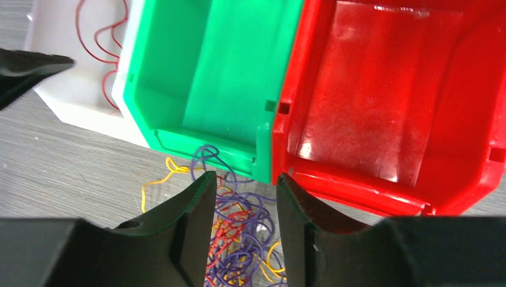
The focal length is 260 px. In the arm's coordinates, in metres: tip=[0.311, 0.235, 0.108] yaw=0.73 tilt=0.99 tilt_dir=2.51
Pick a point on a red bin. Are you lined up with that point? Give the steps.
Red bin: pixel (389, 137)
Where the gripper would land if it went straight down: (264, 175)
Gap right in the image ≈ 0.095 m
Gap up in the image ≈ 0.031 m
Image right, in the arm's axes = (cos(yaw), sin(yaw)) = (cos(0.73), sin(0.73)) = (0.745, 0.667)
Image up, in the arm's axes = (-sin(yaw), cos(yaw)) = (-0.667, 0.745)
Move = gap right × image right + gap up × image up = 0.095 × (0.745, 0.667) + 0.031 × (-0.667, 0.745) = (0.050, 0.086) m
Target = tip + move = (0.311, 0.235) + (0.050, 0.086) = (0.361, 0.321) m
Length of the move = √(0.050² + 0.086²) = 0.099 m
Lined up (within 0.02 m)? 0.099 ≥ 0.02, so no
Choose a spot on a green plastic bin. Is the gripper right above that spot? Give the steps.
Green plastic bin: pixel (213, 47)
Where the gripper would land if it went straight down: (264, 175)
Gap right in the image ≈ -0.062 m
Gap up in the image ≈ 0.127 m
Image right, in the arm's axes = (cos(yaw), sin(yaw)) = (cos(0.73), sin(0.73)) = (0.745, 0.667)
Image up, in the arm's axes = (-sin(yaw), cos(yaw)) = (-0.667, 0.745)
Move = gap right × image right + gap up × image up = -0.062 × (0.745, 0.667) + 0.127 × (-0.667, 0.745) = (-0.131, 0.053) m
Target = tip + move = (0.311, 0.235) + (-0.131, 0.053) = (0.180, 0.288) m
Length of the move = √((-0.131)² + 0.053²) = 0.141 m
Lined up (within 0.02 m)? 0.141 ≥ 0.02, so no
